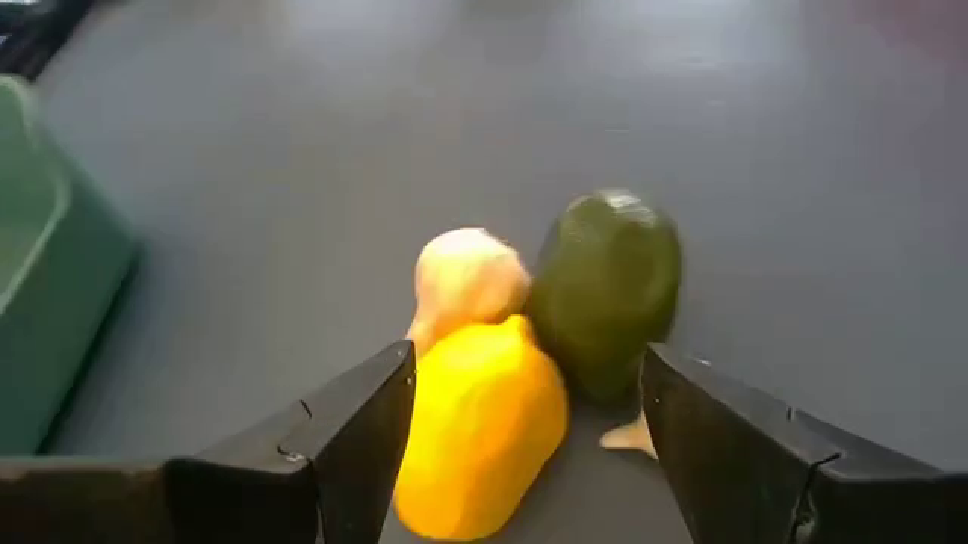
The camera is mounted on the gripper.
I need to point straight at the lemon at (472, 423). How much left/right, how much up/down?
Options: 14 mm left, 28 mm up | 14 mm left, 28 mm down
14 mm left, 28 mm down
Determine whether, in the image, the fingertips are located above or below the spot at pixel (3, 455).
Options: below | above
above
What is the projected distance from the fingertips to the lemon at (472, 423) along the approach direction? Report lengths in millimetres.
15 mm
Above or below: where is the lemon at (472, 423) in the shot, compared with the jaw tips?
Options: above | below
below
